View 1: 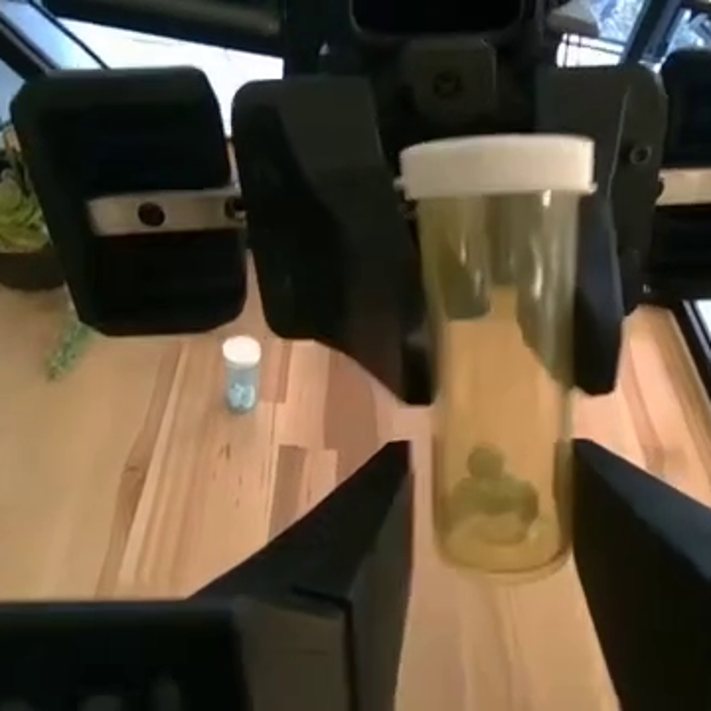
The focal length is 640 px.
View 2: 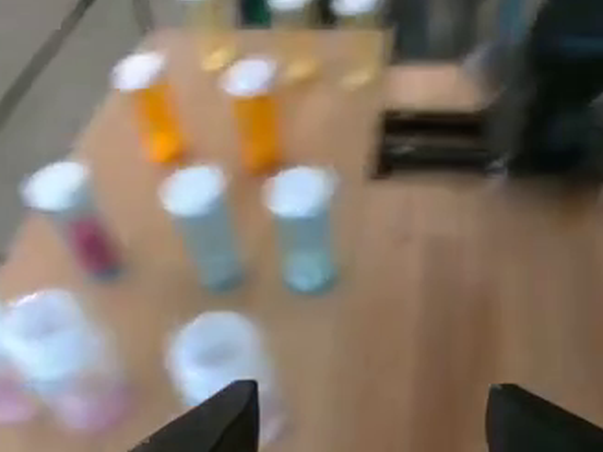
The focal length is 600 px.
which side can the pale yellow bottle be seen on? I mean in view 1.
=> Right.
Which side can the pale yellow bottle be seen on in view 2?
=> Left.
